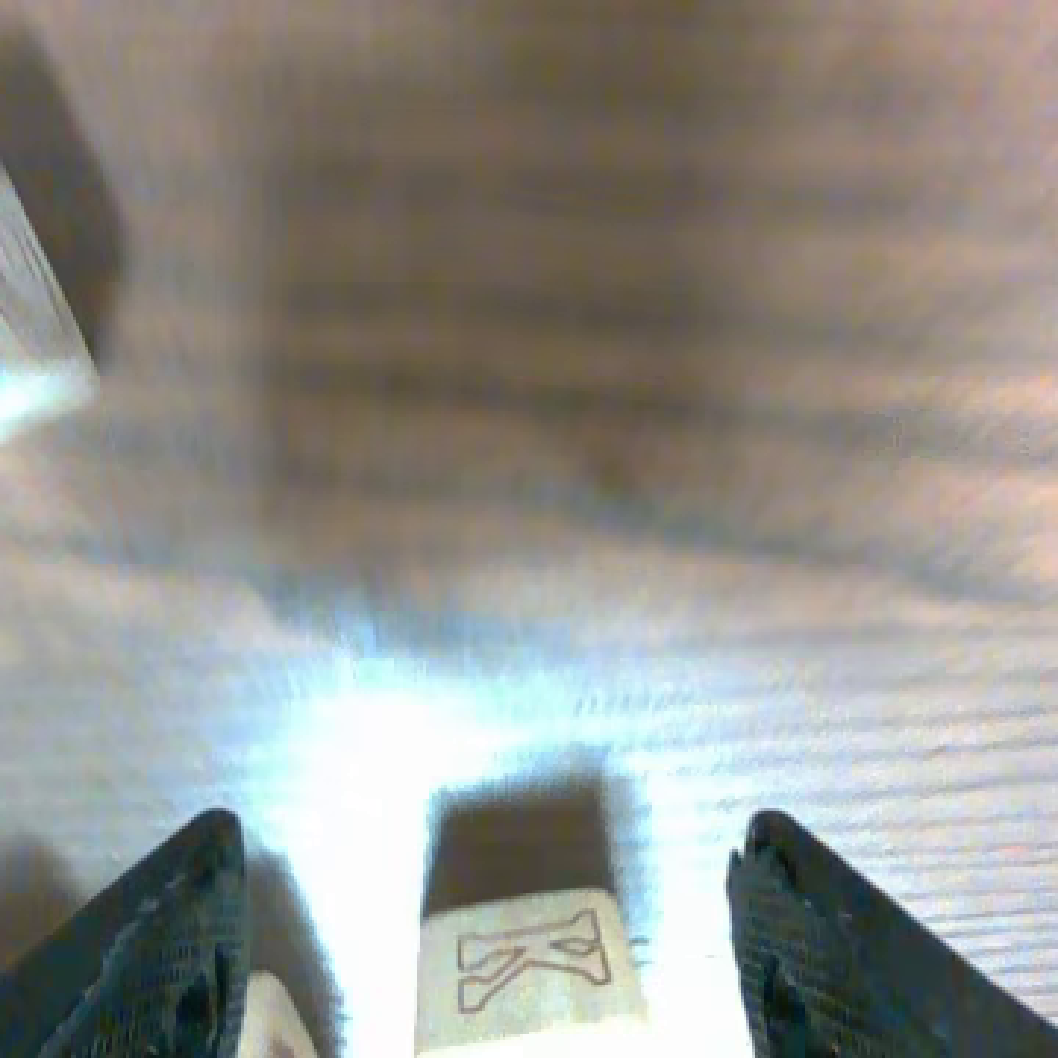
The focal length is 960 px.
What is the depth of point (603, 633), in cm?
13.7
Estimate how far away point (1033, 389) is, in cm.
13.4
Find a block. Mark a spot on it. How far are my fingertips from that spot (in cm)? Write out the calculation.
Where the fingertips would meet: pixel (473, 868), depth: about 9.5 cm
Block: pixel (524, 965), depth: about 12.8 cm
Ahead = object depth - fingertip depth = 12.8 - 9.5 = 3.3 cm
Right of the fingertips: about 0.7 cm
Down from the fingertips: about 2.5 cm
Distance = sqrt(ahead^2 + right^2 + down^2) = sqrt(3.3^2 + 0.7^2 + 2.5^2) = 4.2 cm
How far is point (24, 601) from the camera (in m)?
0.132
